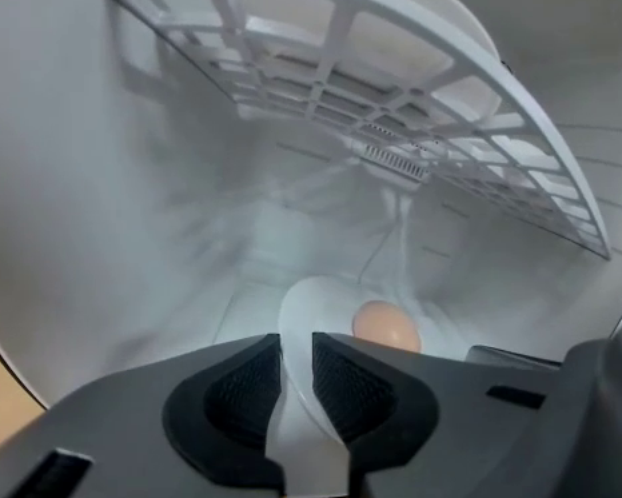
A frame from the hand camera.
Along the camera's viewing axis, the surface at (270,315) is 177 millimeters out.
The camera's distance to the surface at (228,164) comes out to 176 millimeters.
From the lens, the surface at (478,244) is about 242 millimeters away.
